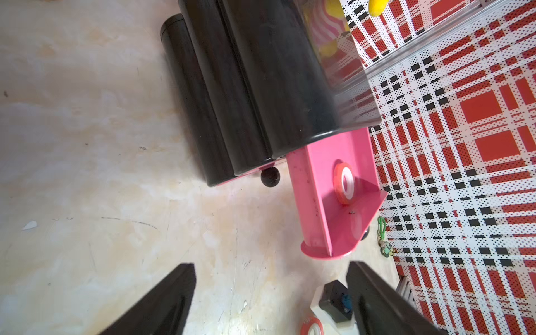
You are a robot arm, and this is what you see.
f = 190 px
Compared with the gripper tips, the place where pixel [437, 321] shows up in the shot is lower.
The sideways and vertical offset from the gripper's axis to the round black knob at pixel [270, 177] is 0.3 centimeters right and 5.5 centimeters down.
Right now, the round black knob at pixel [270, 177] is 19.1 centimeters from the gripper tips.
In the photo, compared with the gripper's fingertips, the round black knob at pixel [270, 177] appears higher.
